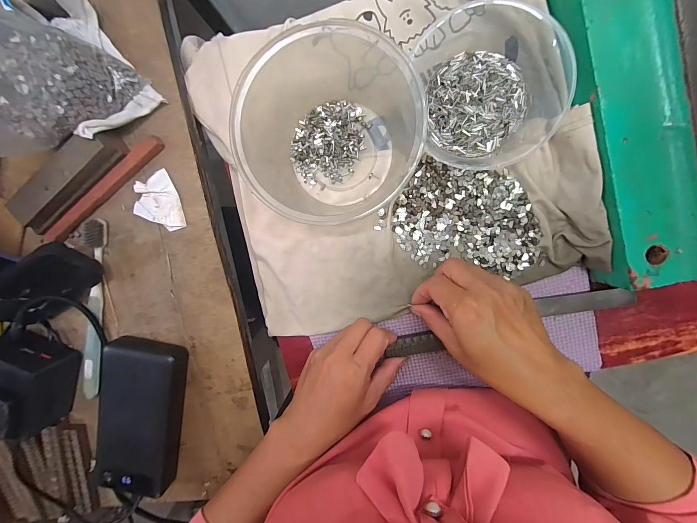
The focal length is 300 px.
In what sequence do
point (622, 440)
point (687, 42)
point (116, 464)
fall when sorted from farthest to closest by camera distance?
point (116, 464)
point (622, 440)
point (687, 42)

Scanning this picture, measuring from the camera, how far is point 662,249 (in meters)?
0.23

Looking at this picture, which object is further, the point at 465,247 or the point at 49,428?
the point at 49,428

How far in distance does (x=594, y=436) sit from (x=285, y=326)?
27.3cm

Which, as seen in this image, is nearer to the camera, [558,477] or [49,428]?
[558,477]

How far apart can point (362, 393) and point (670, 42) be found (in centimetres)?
33.2

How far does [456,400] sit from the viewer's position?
11.39 inches

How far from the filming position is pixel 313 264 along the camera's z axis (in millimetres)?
306

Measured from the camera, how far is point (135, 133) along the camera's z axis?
11.09 inches

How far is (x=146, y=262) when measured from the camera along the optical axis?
0.30 m

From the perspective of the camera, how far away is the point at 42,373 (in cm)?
28.2

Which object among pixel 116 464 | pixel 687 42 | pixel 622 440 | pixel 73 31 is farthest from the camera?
pixel 116 464

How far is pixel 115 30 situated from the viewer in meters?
0.27

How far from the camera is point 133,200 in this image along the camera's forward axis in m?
0.29

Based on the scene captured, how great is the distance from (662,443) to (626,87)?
277 millimetres

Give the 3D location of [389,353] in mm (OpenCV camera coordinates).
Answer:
(41, 92, 305)

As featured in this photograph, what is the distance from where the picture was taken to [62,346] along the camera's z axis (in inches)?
12.22

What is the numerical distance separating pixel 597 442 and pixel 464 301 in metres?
0.14

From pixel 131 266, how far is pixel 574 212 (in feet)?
1.34

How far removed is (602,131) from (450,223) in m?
0.13

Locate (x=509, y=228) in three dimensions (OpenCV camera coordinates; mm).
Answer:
(145, -29, 274)

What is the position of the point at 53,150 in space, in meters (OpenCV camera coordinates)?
(-0.252, -0.095, 0.262)

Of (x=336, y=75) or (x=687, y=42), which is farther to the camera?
(x=336, y=75)
